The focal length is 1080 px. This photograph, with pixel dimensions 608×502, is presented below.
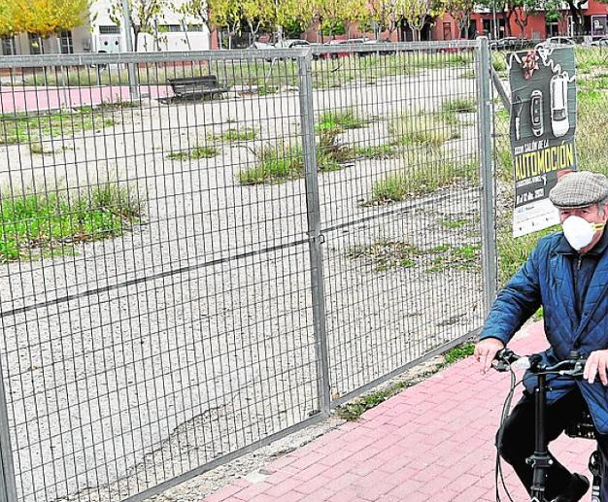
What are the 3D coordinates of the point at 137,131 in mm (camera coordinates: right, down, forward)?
(-740, -534, 4927)

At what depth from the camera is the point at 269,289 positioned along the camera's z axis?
9.97 metres

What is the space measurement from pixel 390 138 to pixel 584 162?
144 inches

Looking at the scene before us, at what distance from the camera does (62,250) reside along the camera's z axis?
5.04 m

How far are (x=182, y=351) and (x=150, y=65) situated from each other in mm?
4061

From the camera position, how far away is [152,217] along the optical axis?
20.0 feet

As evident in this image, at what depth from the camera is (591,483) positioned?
13.2 feet

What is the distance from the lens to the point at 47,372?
7.64 metres

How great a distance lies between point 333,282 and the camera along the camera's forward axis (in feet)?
31.0

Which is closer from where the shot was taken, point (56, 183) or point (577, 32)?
point (56, 183)

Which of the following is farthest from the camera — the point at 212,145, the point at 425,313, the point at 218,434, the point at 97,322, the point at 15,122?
the point at 97,322

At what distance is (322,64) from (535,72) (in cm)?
213

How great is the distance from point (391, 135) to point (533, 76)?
4.27ft

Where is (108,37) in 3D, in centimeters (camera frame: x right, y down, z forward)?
(-1203, -1321, 6827)

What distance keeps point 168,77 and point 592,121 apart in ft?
20.8

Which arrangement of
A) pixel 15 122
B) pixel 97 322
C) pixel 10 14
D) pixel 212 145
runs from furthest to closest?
pixel 10 14 > pixel 97 322 > pixel 212 145 > pixel 15 122

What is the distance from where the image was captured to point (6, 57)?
168 inches

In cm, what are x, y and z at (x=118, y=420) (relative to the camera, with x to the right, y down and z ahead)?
(-117, 108, 699)

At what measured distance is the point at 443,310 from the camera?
8.33m

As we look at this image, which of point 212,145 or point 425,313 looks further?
point 425,313

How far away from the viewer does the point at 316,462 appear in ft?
19.2

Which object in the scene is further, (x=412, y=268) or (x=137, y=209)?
(x=412, y=268)

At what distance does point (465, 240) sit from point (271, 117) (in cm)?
394
